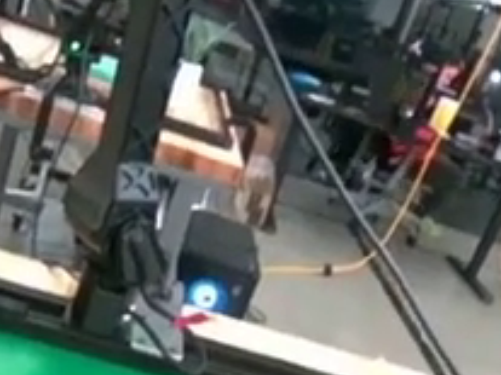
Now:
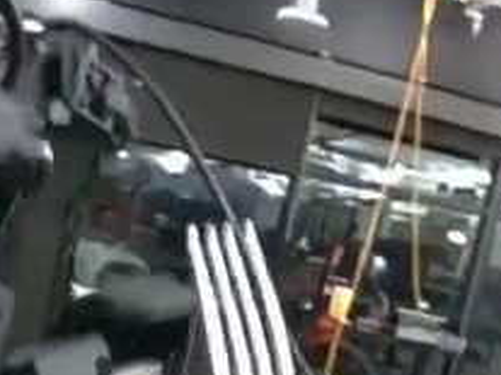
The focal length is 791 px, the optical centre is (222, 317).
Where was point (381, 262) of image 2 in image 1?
[497, 77]
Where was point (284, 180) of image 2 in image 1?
out of view
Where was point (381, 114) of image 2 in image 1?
out of view
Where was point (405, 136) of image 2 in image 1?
out of view
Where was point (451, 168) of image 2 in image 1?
out of view
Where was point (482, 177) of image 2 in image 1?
out of view
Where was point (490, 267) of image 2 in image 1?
out of view
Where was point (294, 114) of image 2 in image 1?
out of view
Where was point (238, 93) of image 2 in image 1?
out of view
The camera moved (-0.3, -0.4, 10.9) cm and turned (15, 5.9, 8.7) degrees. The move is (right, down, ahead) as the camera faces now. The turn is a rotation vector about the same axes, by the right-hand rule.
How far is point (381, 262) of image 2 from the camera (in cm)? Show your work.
Same point in image 1: (497, 77)
Lens distortion: small
Without the rotation = (497, 77) rotated by (-15, -5.9, -8.7) degrees = (377, 264)
Parallax in x = 377 - 381 = -4 px, too small to triangulate
Depth ≈ 487.4 cm
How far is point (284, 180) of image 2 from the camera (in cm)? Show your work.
Same point in image 1: out of view, so can't triangulate
Depth ≈ 468.8 cm
